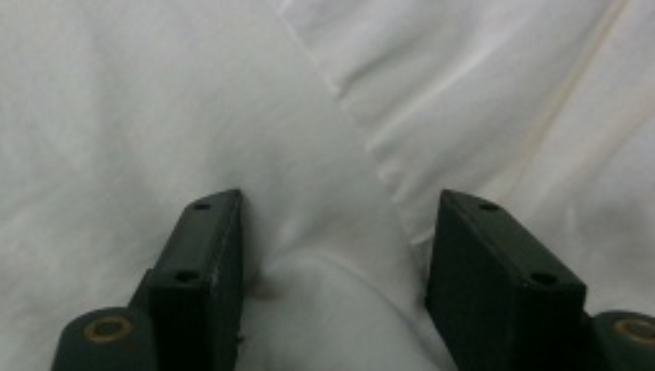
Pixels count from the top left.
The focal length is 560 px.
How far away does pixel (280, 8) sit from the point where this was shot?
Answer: about 18.0cm
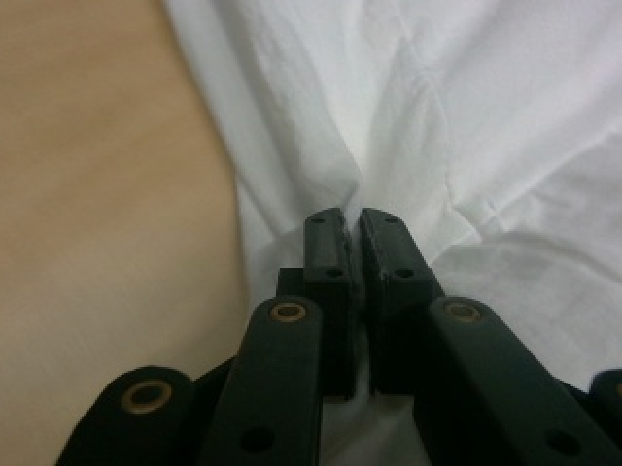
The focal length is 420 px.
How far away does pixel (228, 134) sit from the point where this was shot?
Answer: about 13.5cm
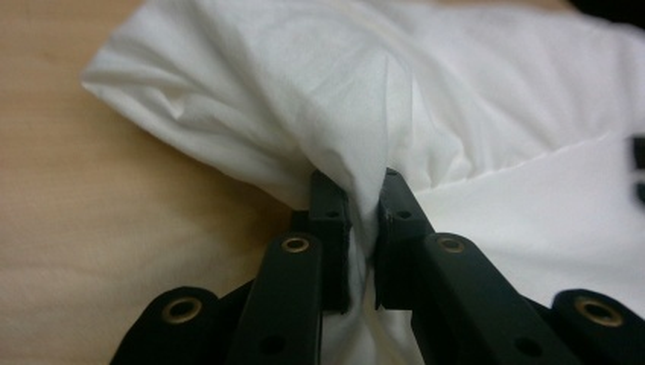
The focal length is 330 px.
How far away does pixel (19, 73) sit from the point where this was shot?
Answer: about 14.7cm
